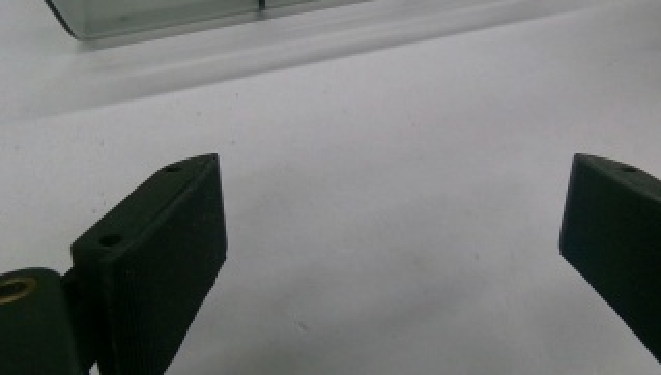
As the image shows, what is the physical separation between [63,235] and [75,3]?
0.244 ft

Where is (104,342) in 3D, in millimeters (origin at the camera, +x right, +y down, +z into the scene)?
(-32, 22, 67)

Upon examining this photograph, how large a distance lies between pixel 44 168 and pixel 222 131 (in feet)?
0.170

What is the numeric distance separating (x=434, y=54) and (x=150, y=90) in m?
0.099

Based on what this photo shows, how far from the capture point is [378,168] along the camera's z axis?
0.140 meters

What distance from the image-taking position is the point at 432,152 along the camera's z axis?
5.66 inches

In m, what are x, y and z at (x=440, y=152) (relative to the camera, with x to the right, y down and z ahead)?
(0.036, -0.011, 0.144)

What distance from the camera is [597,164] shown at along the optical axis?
8.0 cm

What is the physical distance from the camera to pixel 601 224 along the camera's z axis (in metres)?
0.078

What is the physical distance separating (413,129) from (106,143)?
0.096 m

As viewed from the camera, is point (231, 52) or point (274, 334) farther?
point (231, 52)

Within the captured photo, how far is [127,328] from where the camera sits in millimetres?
67

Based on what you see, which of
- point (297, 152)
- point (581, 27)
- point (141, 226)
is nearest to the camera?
point (141, 226)

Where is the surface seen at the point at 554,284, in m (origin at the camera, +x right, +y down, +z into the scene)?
(0.065, 0.028, 0.126)

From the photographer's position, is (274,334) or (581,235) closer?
(581,235)

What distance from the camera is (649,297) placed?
69 mm

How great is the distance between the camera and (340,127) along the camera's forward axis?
0.482 feet

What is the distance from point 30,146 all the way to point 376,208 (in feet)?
0.346

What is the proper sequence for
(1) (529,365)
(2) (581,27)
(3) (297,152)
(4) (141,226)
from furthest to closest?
1. (2) (581,27)
2. (3) (297,152)
3. (1) (529,365)
4. (4) (141,226)

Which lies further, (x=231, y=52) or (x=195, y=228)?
(x=231, y=52)

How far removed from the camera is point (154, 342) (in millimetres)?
71

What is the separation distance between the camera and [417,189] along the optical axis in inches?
5.42
